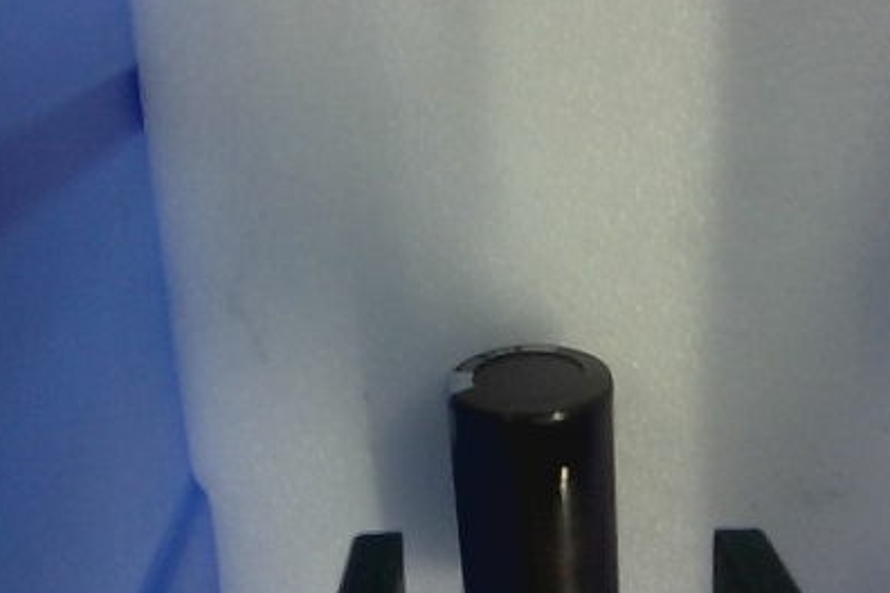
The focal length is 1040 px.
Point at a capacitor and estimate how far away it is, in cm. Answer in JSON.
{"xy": [531, 407], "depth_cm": 18.6}
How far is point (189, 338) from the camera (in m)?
0.213
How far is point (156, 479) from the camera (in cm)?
19.9
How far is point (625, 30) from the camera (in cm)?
19.8
